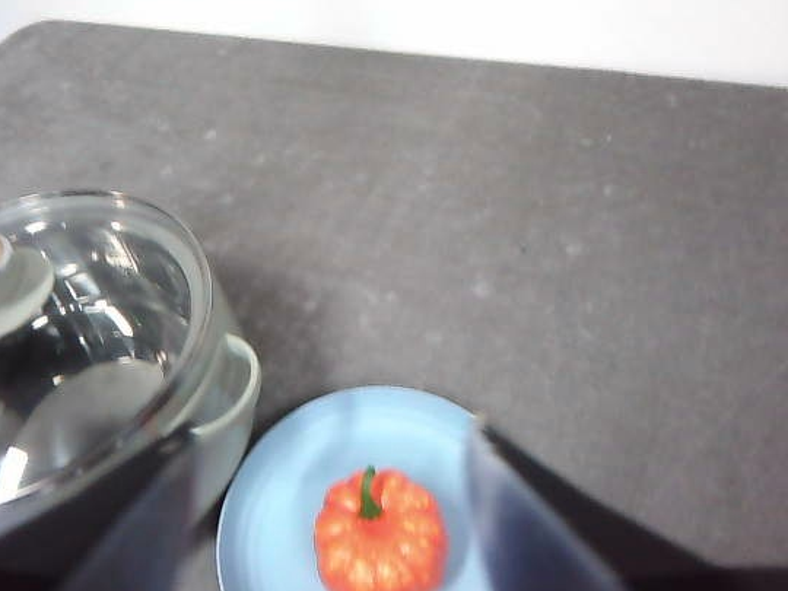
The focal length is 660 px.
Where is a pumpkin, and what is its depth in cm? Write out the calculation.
Location: (381, 539)
Edge pixels: (314, 541), (447, 541)
Span in the image = 447 - 314 = 133 px
Actual span: about 7.5 cm
Depth = focal length * actual span / span in the image = 660 * 7.5 / 133 = 37.2 cm
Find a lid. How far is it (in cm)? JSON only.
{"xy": [59, 374], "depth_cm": 51.8}
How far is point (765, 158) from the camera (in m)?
0.595
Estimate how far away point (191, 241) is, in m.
0.426
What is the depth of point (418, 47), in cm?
78.9
